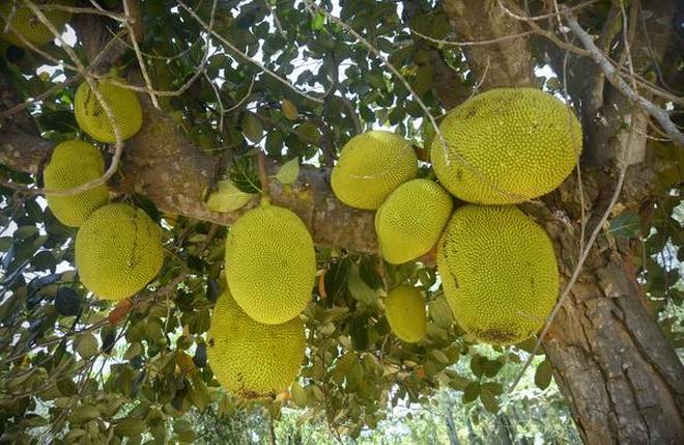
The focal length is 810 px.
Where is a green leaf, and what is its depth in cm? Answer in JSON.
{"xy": [227, 197], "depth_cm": 250.1}
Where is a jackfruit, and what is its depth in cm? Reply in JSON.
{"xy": [507, 146], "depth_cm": 218.1}
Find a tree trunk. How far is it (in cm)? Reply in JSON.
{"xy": [617, 359], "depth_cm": 219.4}
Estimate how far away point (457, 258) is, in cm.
227.7
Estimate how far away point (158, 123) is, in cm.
263.8
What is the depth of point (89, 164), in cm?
261.7
